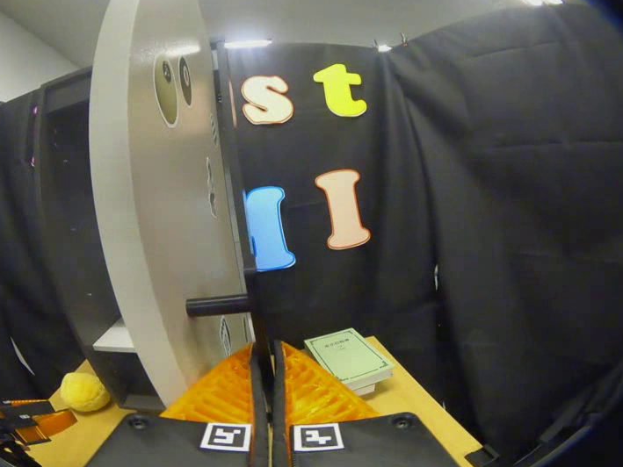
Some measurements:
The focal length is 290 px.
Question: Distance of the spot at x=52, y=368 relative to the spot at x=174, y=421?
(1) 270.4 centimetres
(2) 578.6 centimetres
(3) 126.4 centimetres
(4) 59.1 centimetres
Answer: 3

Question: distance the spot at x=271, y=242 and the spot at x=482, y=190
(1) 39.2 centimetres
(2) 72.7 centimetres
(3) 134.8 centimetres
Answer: 2

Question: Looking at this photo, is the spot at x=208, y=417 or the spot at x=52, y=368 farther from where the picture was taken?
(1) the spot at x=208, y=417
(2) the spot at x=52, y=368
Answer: 2

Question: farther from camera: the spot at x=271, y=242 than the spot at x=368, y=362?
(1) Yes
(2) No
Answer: 1

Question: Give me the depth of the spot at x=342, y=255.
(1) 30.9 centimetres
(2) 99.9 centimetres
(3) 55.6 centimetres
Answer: 2

